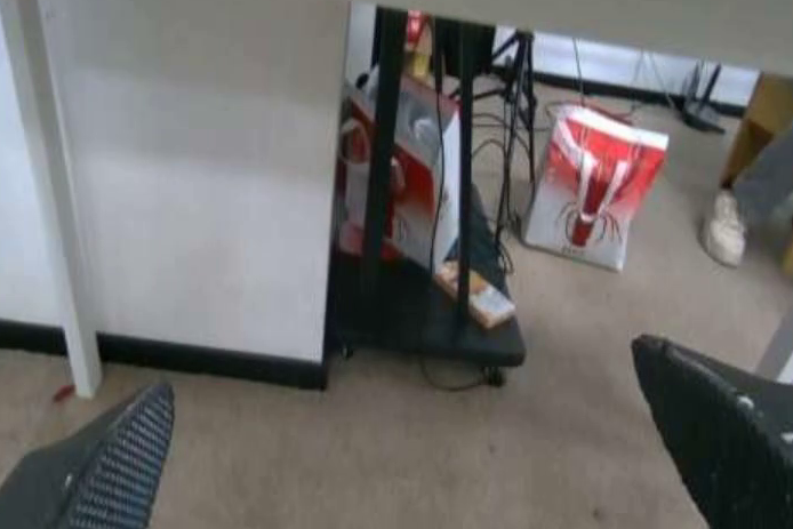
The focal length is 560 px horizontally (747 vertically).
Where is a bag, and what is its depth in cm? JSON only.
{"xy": [602, 162], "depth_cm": 145.4}
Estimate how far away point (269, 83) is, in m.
0.84
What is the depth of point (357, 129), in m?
1.11
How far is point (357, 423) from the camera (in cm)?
104.6
